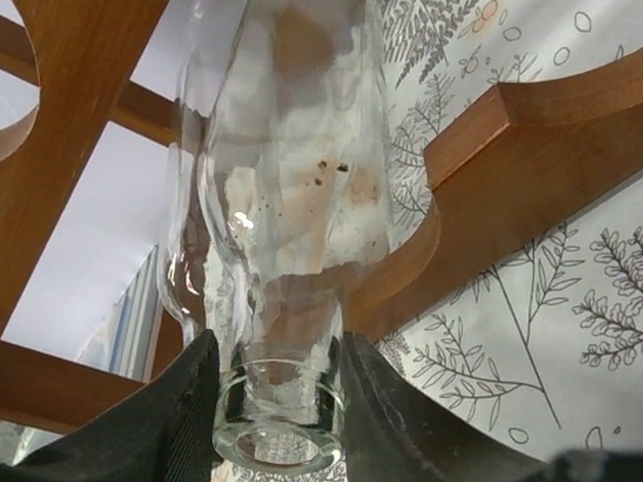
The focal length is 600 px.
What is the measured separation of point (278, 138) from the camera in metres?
0.149

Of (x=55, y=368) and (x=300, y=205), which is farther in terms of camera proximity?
(x=55, y=368)

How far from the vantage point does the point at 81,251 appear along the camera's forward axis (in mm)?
588

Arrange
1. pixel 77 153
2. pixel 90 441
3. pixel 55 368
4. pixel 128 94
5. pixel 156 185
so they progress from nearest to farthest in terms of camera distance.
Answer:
1. pixel 90 441
2. pixel 77 153
3. pixel 55 368
4. pixel 128 94
5. pixel 156 185

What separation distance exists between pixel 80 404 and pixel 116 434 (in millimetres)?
199

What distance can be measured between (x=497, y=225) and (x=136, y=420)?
4.30 inches

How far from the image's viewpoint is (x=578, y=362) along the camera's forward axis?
144 millimetres

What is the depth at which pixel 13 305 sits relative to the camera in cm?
19.1

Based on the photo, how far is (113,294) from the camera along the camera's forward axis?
2.107ft

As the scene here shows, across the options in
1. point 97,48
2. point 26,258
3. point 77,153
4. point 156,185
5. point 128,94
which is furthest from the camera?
point 156,185

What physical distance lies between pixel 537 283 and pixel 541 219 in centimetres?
1.8

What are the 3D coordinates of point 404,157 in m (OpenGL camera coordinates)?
(0.033, 0.034, -0.249)

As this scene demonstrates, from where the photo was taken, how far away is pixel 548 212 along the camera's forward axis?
0.157 m

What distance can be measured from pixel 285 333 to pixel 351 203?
1.49 inches

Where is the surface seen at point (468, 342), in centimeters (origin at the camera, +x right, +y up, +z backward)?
(4.3, -3.0, -17.8)

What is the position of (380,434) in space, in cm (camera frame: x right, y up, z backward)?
(0.8, -2.7, -8.2)

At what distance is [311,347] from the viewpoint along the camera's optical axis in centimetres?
13.2

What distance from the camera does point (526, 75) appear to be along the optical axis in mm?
204

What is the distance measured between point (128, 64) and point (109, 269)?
52.6cm

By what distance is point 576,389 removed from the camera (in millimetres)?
142

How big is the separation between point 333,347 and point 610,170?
78 mm

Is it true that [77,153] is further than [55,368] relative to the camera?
No

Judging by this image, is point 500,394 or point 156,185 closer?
point 500,394
